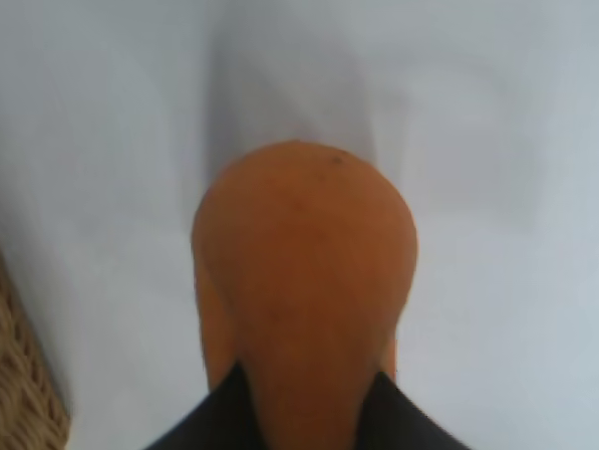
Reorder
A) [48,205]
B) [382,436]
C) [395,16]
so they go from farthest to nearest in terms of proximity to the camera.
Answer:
1. [48,205]
2. [395,16]
3. [382,436]

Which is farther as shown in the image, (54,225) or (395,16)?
(54,225)

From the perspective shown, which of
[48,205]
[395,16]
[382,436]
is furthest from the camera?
[48,205]

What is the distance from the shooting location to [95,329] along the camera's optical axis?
20.4cm

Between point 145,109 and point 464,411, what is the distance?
148 mm

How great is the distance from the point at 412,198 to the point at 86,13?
11.3cm

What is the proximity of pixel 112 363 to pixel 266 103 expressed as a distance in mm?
125

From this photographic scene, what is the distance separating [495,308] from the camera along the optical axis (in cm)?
16.4

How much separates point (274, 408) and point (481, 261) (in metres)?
0.100

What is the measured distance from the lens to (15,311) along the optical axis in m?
0.197

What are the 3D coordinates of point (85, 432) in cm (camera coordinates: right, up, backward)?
(-9.3, -9.0, -22.8)

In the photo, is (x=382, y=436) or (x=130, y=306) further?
(x=130, y=306)

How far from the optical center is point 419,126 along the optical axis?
14.7 centimetres

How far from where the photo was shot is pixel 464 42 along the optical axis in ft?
0.448

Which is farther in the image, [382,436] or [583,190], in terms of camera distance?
[583,190]

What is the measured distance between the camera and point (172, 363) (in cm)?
20.2

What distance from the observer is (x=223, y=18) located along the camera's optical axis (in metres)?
0.148

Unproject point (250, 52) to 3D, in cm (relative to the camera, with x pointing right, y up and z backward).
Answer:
(-1.4, 5.0, -15.0)

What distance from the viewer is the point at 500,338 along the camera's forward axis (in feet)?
0.551

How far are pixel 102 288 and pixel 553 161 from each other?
0.159m

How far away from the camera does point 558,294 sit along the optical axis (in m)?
0.158

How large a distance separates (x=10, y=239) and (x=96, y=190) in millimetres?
45

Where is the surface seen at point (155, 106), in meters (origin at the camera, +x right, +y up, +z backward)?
(-0.046, 0.037, -0.163)
